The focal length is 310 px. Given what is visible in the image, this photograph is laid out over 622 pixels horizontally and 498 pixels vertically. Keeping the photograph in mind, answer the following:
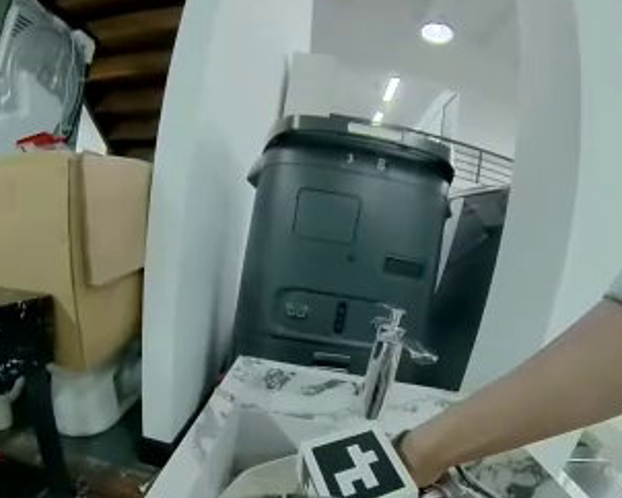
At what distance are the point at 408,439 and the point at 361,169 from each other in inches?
28.16

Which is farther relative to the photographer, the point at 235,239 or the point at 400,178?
the point at 235,239

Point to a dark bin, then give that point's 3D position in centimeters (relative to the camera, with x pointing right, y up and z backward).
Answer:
(347, 268), at (9.5, -4.9, -83.1)

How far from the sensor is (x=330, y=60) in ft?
6.560

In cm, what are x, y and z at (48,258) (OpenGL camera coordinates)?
(-52.8, 1.4, -52.6)

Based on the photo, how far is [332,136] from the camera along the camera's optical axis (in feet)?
2.649

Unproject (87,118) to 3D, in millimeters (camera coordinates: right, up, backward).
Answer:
(-1740, 1169, -2230)

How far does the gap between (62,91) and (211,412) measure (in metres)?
1.695

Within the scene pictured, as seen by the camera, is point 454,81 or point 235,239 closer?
point 235,239

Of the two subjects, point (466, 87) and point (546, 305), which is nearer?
point (546, 305)

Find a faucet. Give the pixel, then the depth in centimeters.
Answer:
(382, 357), 43.5 centimeters

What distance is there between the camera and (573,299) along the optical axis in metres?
0.509

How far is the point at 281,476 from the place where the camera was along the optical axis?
0.345 meters

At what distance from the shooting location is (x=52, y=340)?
533mm

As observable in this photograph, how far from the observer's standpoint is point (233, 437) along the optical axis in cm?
37.0

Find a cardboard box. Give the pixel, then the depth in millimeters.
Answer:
(48,245), 523 millimeters

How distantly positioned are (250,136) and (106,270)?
893 millimetres

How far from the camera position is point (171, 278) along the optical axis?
747 millimetres

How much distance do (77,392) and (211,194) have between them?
794mm

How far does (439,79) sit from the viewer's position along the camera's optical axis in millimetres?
4946
